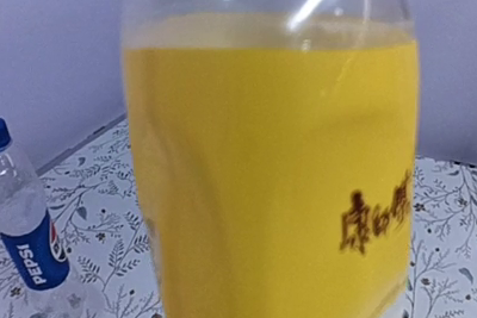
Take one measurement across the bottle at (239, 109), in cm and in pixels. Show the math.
Actual size: about 3.7 cm
Opposite edges: (129, 109), (416, 109)
Apparent size = 416 - 129 = 287 px
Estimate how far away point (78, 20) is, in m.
0.636
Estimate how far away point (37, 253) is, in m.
0.300
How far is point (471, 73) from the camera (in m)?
0.672
